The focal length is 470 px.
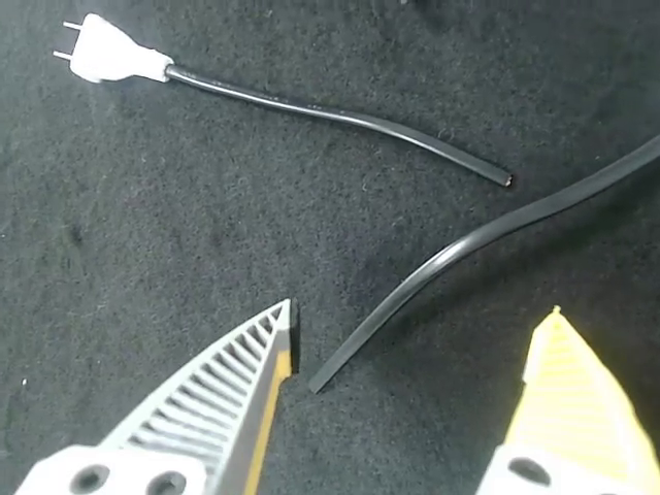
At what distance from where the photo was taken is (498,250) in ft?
0.449

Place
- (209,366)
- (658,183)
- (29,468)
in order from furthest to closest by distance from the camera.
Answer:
(29,468), (658,183), (209,366)

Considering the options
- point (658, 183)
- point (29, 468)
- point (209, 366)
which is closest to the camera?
point (209, 366)

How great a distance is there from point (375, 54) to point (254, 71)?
4.4 cm

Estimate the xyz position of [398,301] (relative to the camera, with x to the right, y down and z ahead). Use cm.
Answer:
(2.5, 1.9, 14.4)

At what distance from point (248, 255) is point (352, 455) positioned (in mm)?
72

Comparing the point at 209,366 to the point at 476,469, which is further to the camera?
the point at 476,469

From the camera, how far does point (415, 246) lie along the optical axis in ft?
0.474

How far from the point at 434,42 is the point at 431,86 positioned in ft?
0.046

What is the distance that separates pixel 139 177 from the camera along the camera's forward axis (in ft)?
0.592

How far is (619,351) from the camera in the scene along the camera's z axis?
12.5cm

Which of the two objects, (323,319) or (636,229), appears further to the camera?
(323,319)

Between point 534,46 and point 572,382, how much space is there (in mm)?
99

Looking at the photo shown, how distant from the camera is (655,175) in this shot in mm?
126

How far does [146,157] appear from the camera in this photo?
0.592 ft

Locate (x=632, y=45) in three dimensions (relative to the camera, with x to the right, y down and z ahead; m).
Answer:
(0.088, -0.055, 0.131)

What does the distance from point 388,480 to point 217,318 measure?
7.5 cm

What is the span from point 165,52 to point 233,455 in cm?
15.7

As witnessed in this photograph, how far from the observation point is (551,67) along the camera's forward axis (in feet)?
0.450

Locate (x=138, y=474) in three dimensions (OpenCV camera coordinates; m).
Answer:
(-0.027, 0.035, 0.070)

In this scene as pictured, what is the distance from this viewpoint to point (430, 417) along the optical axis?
138 mm

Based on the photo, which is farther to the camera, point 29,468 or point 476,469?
point 29,468

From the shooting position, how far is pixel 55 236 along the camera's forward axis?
191 mm
